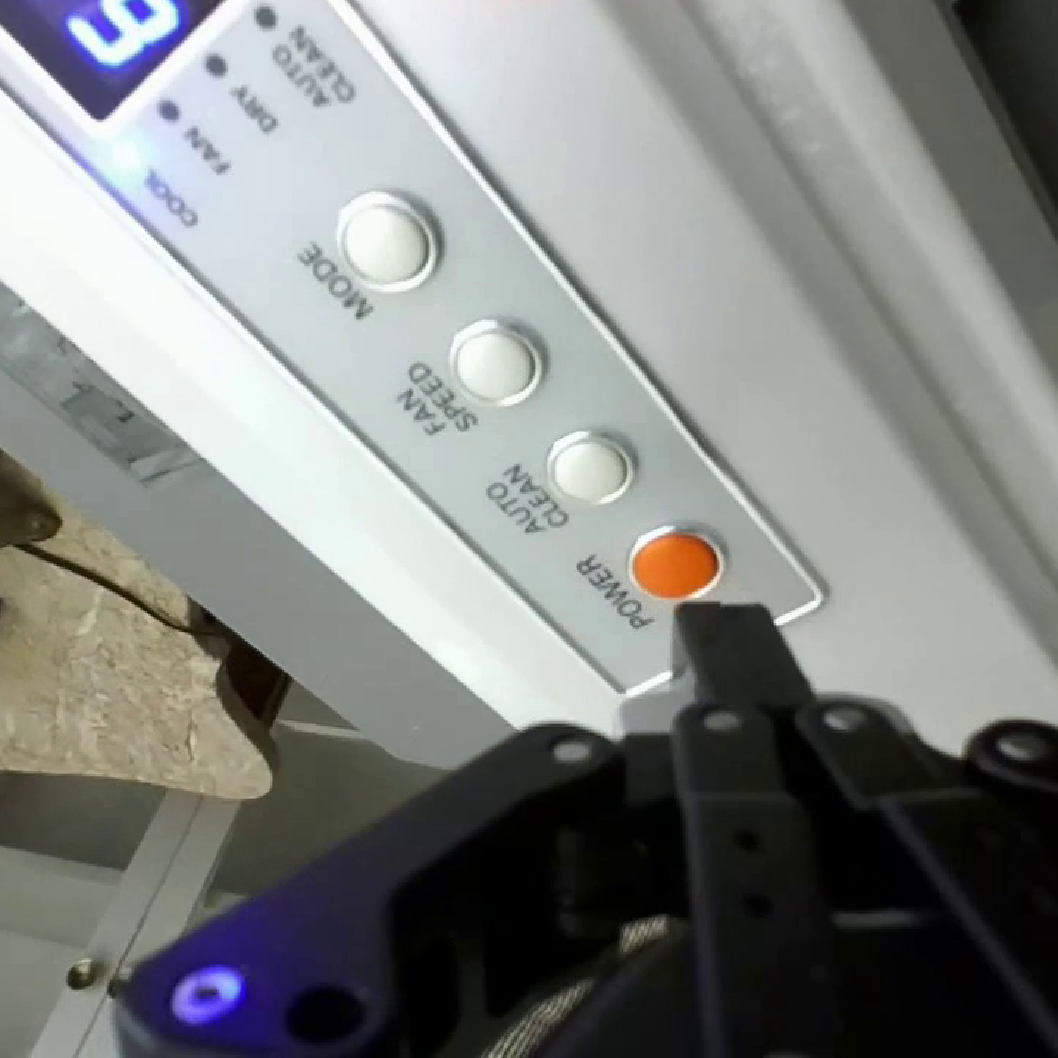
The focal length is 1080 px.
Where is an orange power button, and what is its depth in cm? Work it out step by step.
Pixel: (675, 565)
Edge pixels: (631, 554), (721, 576)
Span in pixels = √((721 - 631)² + (576 - 554)²) = 93 px
True span ≈ 1.7 cm
Depth = focal length · true span / span in pixels = 1080 · 1.7 / 93 = 19.7 cm
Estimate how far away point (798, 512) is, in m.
0.191
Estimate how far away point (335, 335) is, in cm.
17.4
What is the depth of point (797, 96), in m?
0.152
